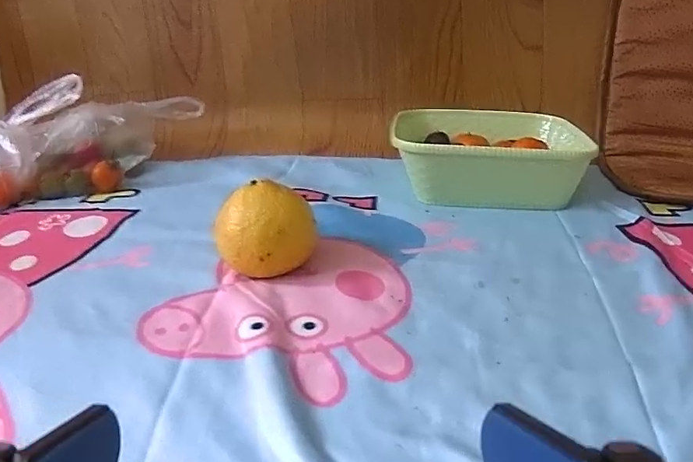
Q: To put the yellow fruit located at x=265, y=227 where the smaller orange located at x=106, y=174 is, should it go right or left in the photo?
A: left
Q: So the gripper opens to 26 mm. Is the yellow fruit located at x=265, y=227 narrow enough for it? Reply YES or NO.
A: NO
Q: Moving the smaller orange located at x=106, y=174 so it sits at the yellow fruit located at x=265, y=227: farther from the camera, or closer to the camera?
A: closer
